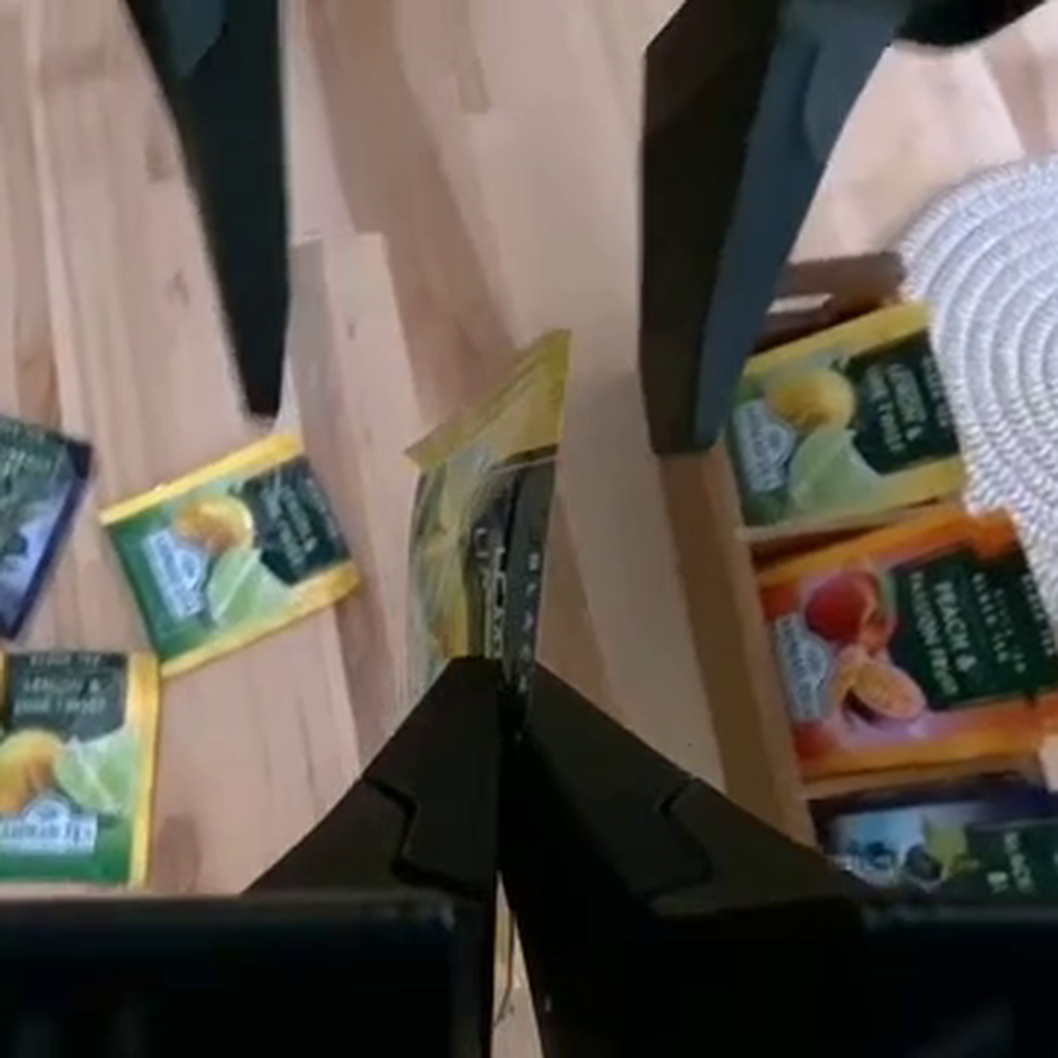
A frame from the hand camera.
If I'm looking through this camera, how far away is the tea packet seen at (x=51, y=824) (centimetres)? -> 31.1cm
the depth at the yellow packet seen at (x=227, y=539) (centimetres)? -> 33.9cm
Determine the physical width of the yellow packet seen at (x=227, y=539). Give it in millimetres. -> 75mm
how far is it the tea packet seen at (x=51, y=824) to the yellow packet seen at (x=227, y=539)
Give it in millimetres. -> 110mm
